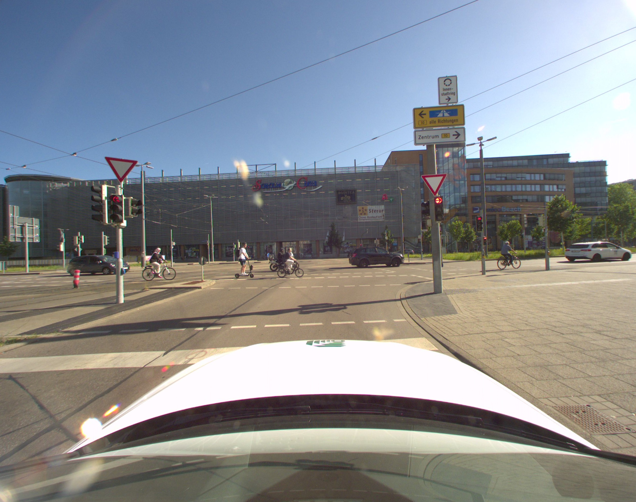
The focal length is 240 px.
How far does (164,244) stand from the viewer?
65.4 metres

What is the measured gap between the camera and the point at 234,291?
905 centimetres

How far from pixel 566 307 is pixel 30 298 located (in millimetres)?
16182

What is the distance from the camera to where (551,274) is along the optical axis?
11183mm

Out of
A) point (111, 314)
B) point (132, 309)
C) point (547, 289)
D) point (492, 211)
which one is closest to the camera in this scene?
point (111, 314)

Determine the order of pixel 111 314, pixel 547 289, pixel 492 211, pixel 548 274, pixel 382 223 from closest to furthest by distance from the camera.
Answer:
pixel 111 314 < pixel 547 289 < pixel 548 274 < pixel 382 223 < pixel 492 211

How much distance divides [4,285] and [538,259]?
125 feet

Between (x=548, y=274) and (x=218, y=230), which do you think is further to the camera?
(x=218, y=230)

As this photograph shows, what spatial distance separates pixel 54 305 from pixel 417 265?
2038cm

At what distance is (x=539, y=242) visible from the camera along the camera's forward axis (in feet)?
223

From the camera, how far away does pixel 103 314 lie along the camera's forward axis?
19.0 ft

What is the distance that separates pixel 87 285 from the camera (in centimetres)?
1236

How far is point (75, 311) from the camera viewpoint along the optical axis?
6108 millimetres

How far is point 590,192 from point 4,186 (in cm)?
17469

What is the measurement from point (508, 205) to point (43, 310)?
86.0m

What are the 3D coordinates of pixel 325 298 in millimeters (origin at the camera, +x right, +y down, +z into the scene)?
(101, 1570, 7698)

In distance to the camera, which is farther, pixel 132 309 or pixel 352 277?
pixel 352 277

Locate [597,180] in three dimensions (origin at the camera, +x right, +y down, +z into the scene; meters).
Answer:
(84.14, -20.87, 72.74)

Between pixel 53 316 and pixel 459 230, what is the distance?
4846cm

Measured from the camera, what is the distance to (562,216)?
2551 cm

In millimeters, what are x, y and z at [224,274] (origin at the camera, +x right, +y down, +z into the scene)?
(-6457, 1654, 15681)

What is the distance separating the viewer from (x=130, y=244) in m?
65.4

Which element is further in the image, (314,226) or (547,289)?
(314,226)
